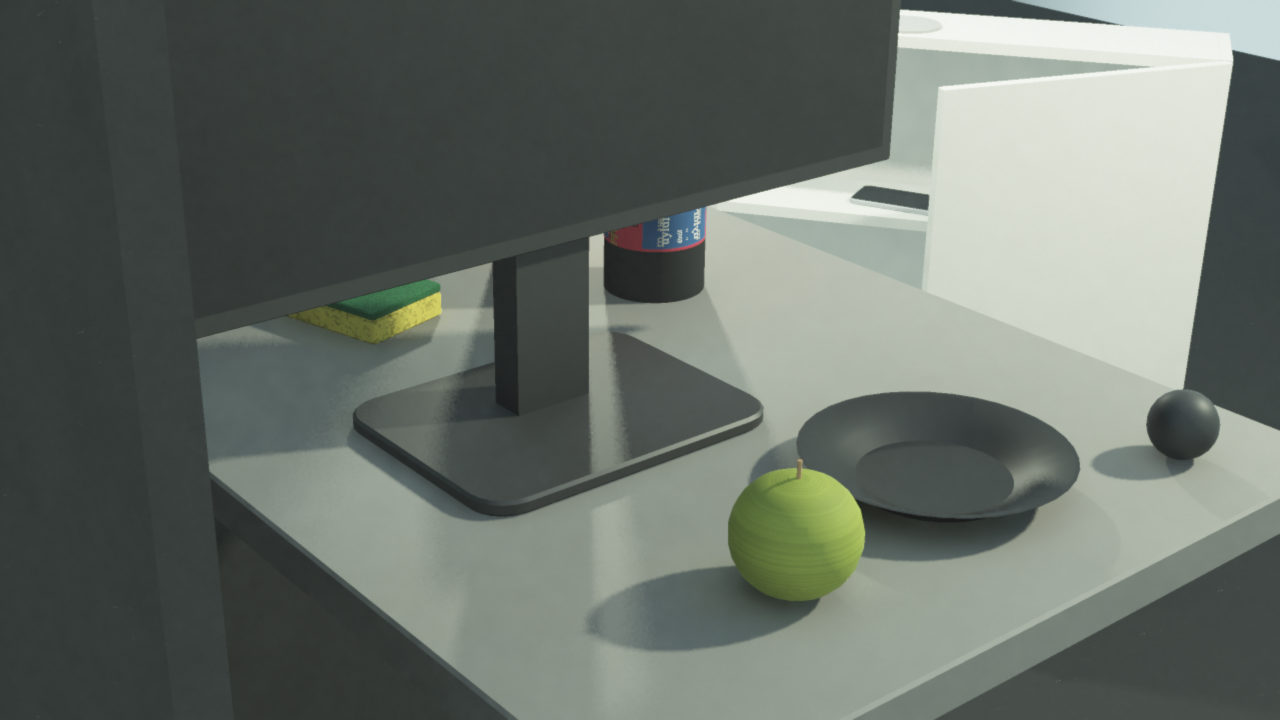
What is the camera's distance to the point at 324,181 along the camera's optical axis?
92.5 centimetres

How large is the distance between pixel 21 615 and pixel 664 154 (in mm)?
529

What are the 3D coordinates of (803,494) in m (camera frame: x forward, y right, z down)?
(0.879, 0.082, 0.068)

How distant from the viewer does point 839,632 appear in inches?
34.62

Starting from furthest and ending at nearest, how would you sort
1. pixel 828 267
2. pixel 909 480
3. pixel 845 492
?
pixel 828 267, pixel 909 480, pixel 845 492

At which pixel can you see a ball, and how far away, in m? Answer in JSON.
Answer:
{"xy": [1183, 424], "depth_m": 1.035}

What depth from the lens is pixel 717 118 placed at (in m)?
1.09

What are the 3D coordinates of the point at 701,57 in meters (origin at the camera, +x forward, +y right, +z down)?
(1.068, 0.038, -0.185)

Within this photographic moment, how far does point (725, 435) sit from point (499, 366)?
147 millimetres

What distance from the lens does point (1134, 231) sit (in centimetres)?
238.4

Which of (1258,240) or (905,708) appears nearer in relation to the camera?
(905,708)

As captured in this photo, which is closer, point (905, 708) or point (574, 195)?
point (905, 708)

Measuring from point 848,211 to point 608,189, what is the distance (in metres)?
1.57

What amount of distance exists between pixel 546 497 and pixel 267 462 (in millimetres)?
177

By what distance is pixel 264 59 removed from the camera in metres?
0.88

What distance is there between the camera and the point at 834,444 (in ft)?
3.43

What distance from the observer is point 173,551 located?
53.5 centimetres

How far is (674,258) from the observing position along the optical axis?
4.167ft
